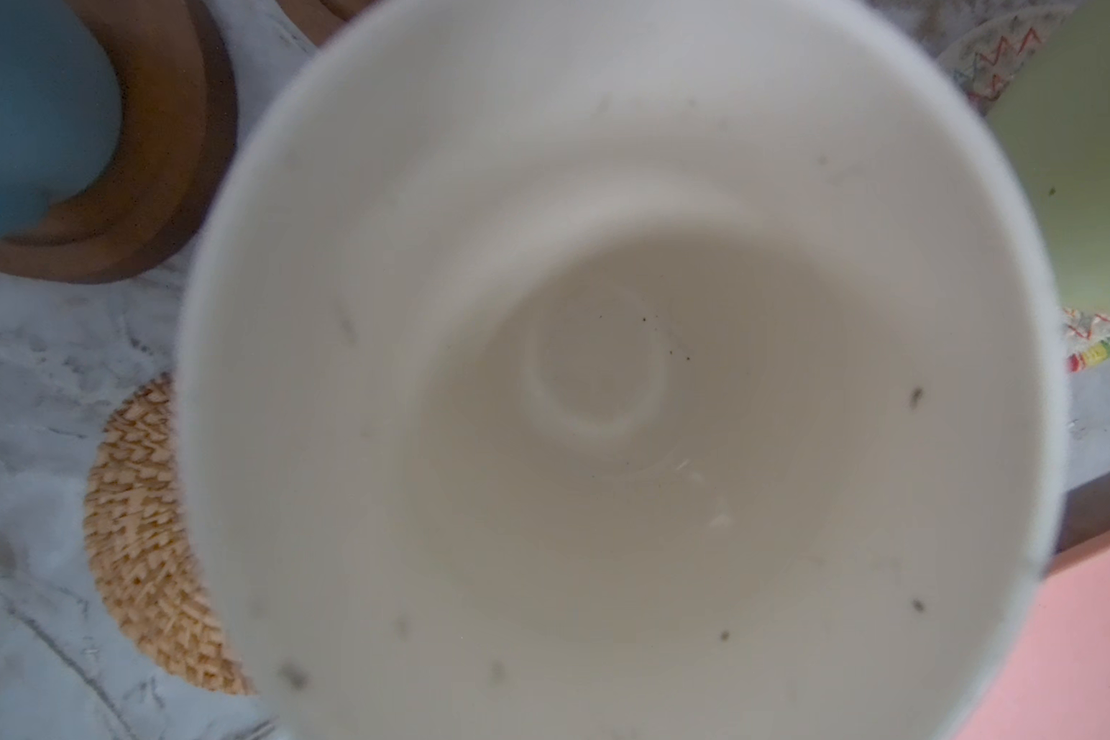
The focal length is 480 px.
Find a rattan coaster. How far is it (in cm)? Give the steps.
Location: (144, 569)
Edges: (114, 412), (184, 677)
Size in the image = sqrt((184 - 114)**2 + (677 - 412)**2) = 274 px
Actual size ~ 8.1 cm
Depth = focal length * actual size / size in the image = 480 * 8.1 / 274 = 14.2 cm
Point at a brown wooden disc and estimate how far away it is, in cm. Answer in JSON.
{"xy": [106, 233], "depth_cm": 14.4}
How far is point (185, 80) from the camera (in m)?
0.143
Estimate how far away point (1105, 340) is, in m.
0.147
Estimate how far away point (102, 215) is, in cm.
14.3
